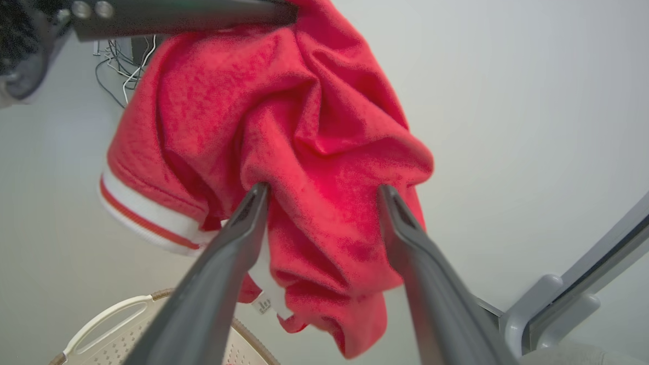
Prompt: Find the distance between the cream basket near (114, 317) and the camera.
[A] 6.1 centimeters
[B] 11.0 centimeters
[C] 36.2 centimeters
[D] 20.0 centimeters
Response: [C] 36.2 centimeters

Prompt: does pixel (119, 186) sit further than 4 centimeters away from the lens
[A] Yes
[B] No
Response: [A] Yes

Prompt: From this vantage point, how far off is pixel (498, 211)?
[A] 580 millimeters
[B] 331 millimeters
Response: [A] 580 millimeters

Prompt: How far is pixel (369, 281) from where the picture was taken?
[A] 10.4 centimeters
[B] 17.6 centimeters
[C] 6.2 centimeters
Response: [A] 10.4 centimeters

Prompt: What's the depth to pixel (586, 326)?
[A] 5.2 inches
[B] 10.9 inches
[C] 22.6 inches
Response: [C] 22.6 inches

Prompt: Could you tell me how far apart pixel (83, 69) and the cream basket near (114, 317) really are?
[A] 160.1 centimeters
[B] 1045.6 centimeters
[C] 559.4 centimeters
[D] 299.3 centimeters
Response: [A] 160.1 centimeters

